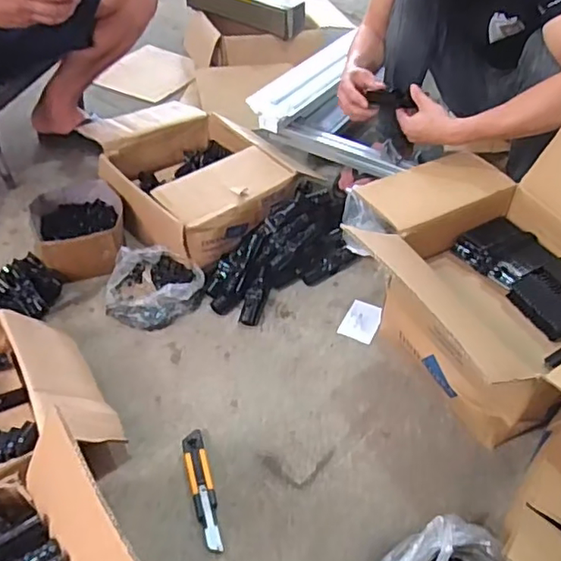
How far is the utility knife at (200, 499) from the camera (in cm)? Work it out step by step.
Edge pixels: (189, 432), (216, 553)
Physical size across the line of sight: about 18.0 cm
Size in pixels = sqrt((216 - 189)^2 + (553 - 432)^2) = 124 px
Focal length: about 570 px
Distance from the camera = focal length * physical size / size in pixels = 570 * 18.0 / 124 = 82.7 cm
